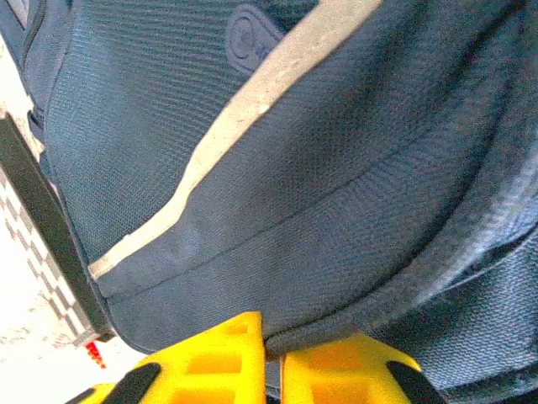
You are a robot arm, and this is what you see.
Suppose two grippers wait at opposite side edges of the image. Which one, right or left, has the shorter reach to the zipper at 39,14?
left
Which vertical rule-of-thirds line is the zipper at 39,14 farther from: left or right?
right
